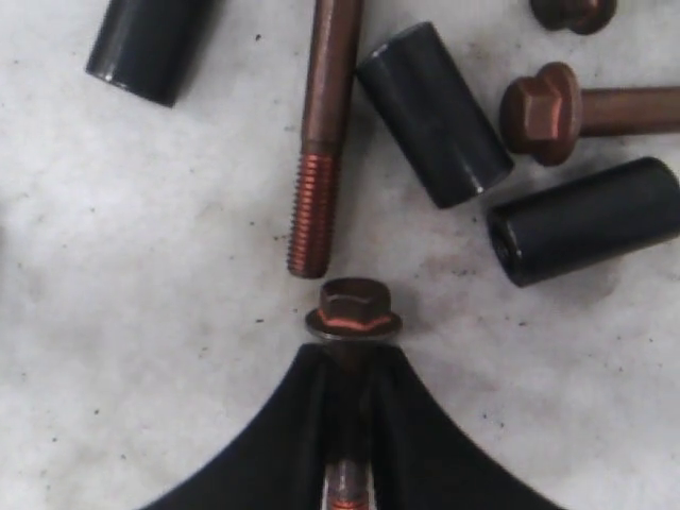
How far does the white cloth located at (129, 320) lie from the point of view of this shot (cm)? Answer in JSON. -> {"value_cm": 11.9}
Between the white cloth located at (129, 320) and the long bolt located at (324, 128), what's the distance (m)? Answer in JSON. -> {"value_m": 0.062}
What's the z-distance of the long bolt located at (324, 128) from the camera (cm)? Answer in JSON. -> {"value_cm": 10.4}
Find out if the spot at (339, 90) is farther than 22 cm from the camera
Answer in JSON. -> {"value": false}
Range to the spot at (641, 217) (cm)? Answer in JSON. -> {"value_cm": 10.0}
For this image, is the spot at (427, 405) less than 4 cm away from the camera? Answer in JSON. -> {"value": false}
